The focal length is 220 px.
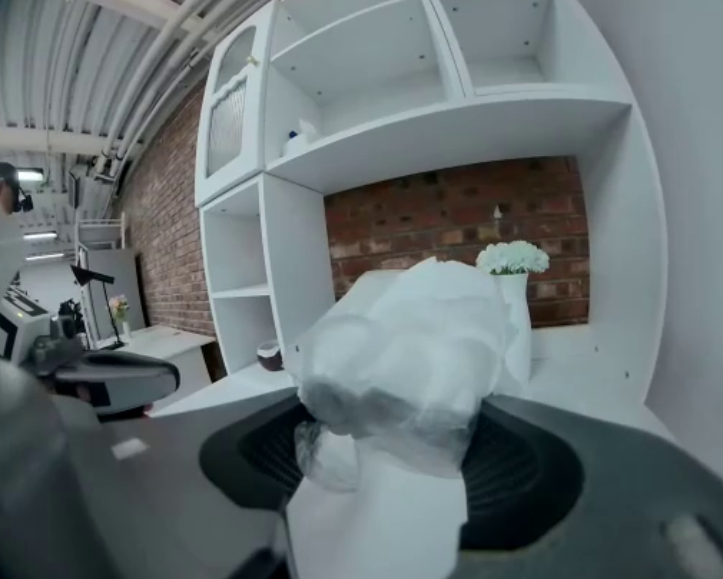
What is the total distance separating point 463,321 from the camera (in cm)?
7.0

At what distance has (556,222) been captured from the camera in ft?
1.397

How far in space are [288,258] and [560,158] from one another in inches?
29.91

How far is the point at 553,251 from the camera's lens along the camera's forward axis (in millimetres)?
442

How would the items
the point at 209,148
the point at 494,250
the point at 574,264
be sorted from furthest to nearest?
1. the point at 209,148
2. the point at 574,264
3. the point at 494,250

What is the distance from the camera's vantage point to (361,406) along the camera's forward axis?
0.208 feet

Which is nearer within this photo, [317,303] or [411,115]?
[411,115]

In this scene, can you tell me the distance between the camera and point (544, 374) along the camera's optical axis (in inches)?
13.89

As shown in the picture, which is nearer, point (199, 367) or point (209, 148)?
point (209, 148)

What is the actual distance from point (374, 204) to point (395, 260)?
18.4 cm

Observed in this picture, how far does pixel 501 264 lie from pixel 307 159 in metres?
0.419

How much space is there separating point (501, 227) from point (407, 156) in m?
0.315

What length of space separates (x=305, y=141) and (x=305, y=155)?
67 mm

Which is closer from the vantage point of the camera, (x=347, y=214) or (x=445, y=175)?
(x=445, y=175)

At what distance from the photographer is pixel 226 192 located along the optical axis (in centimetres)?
46.7

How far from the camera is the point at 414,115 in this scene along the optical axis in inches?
10.41

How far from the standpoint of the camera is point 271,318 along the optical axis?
2.391ft

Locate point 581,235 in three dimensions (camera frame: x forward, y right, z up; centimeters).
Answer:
(39.7, 58.8, 14.4)

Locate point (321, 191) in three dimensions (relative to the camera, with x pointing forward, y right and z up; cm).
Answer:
(58.3, -11.8, 27.8)

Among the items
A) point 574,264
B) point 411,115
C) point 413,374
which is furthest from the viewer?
point 574,264

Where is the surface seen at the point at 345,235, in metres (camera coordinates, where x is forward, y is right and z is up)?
(0.687, -0.053, 0.173)

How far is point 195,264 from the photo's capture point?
1127mm

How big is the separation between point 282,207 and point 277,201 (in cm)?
2.0
